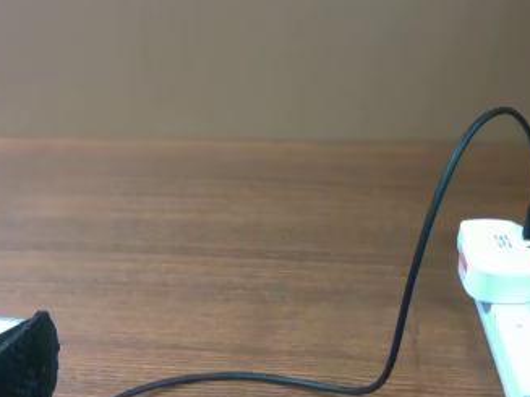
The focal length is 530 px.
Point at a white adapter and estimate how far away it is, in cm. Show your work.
Pixel: (514, 269)
Edges: (515, 224), (515, 302)
Apparent size = 302 - 224 = 78 px
Physical size ≈ 5.3 cm
Distance = focal length · physical size / apparent size = 530 · 5.3 / 78 = 36.0 cm
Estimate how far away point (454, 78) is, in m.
0.619
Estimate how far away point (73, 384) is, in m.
0.316
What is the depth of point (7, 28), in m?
0.601
